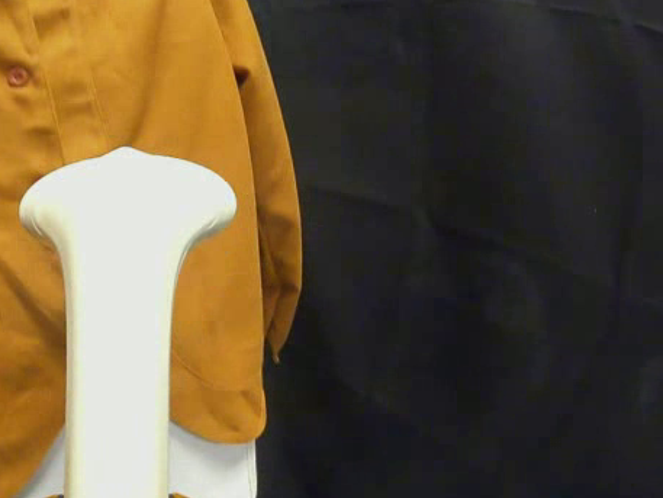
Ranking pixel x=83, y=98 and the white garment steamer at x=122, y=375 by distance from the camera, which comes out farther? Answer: Pixel x=83, y=98
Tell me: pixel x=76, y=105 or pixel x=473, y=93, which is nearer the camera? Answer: Pixel x=76, y=105
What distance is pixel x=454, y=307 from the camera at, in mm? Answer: 739 mm
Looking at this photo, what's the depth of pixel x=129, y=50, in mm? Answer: 332 mm
